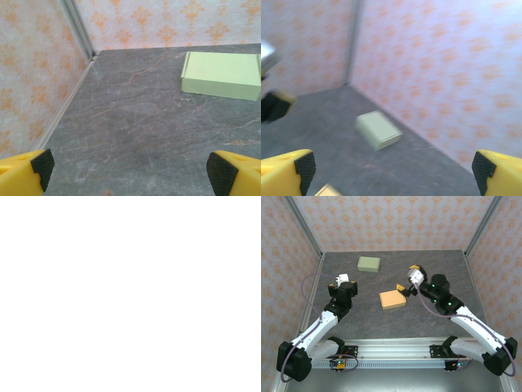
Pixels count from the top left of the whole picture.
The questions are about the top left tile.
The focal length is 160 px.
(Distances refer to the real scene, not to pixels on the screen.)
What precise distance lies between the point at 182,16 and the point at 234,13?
128 millimetres

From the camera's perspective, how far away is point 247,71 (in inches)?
12.74

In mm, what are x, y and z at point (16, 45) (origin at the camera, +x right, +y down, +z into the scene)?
(-254, -120, 360)

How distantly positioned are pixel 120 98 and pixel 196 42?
0.981ft

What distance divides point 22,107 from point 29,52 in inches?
5.35

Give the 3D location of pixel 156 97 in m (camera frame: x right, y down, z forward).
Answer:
(0.067, -0.003, 0.382)

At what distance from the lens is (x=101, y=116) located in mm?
377

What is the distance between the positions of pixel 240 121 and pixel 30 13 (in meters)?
0.52

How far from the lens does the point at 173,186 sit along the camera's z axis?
0.25m

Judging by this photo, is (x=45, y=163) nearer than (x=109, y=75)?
Yes

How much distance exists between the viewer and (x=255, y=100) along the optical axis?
1.053 ft

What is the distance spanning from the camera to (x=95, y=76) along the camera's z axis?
0.49 metres

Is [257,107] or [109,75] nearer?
[257,107]

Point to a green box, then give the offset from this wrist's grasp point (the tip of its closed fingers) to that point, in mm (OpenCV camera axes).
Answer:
(222, 74), offset (194, -83, 237)

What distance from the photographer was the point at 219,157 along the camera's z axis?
8.3 centimetres

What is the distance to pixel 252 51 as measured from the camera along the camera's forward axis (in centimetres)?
42.0

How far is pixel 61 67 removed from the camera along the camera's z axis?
19.60 inches

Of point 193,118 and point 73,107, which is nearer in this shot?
point 193,118
